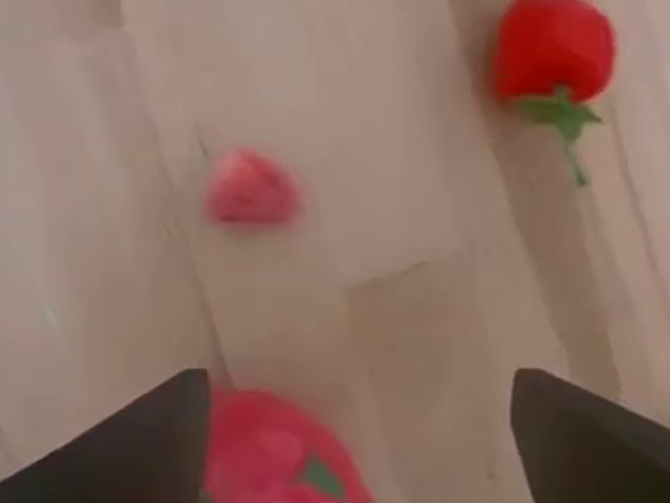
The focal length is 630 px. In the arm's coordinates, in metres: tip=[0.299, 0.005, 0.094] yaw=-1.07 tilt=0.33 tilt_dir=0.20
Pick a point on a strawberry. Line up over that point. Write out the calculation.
Strawberry: pixel (277, 480)
Spot straight below the gripper: (309, 321)
Offset right in the image ≈ -0.014 m
Offset up in the image ≈ -0.040 m
Image right, in the arm's axes = (cos(yaw), sin(yaw)) = (cos(-1.07), sin(-1.07)) = (0.480, -0.877)
Image up, in the arm's axes = (-sin(yaw), cos(yaw)) = (0.877, 0.480)
Move = offset right * image right + offset up * image up = -0.014 * (0.480, -0.877) + (-0.040) * (0.877, 0.480) = (-0.042, -0.007) m
Target = tip + move = (0.299, 0.005) + (-0.042, -0.007) = (0.257, -0.002) m
Length of the move = sqrt((-0.042)^2 + (-0.007)^2) = 0.043 m
Lined up to begin with (within 0.02 m)? 0.043 >= 0.02, so no
